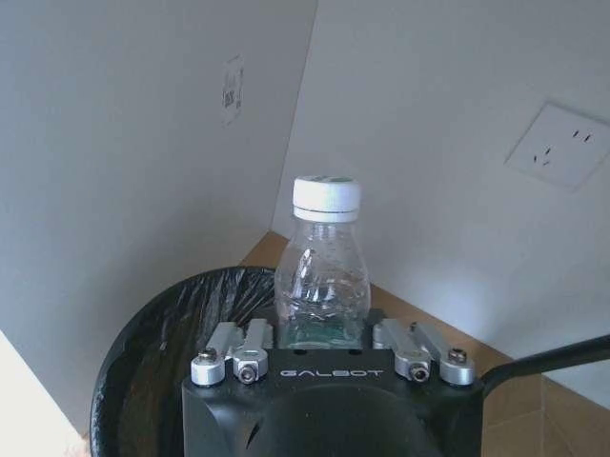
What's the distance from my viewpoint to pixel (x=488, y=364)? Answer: Depth: 706 millimetres.
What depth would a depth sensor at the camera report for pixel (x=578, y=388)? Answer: I'd say 703 millimetres.
